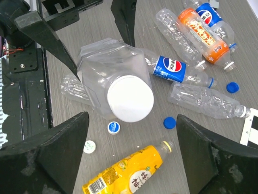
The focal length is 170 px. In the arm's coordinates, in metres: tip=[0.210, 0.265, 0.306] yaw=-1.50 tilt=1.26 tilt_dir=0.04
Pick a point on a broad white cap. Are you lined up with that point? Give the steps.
Broad white cap: pixel (130, 98)
Where the gripper would land if lowered vertically: (130, 119)
Offset right in the image ≈ -0.001 m
Offset up in the image ≈ 0.017 m
Image right, in the arm's axes = (cos(yaw), sin(yaw)) = (cos(-1.50), sin(-1.50)) = (0.071, -0.997)
Image up, in the arm's axes = (-sin(yaw), cos(yaw)) = (0.997, 0.071)
Move = offset right × image right + offset up × image up = -0.001 × (0.071, -0.997) + 0.017 × (0.997, 0.071) = (0.017, 0.002) m
New position = tip + move = (0.210, 0.265) + (0.017, 0.002) = (0.227, 0.267) m
Length of the move = √(0.017² + 0.002²) = 0.017 m
Lined up (within 0.02 m)? 0.017 < 0.02, so yes
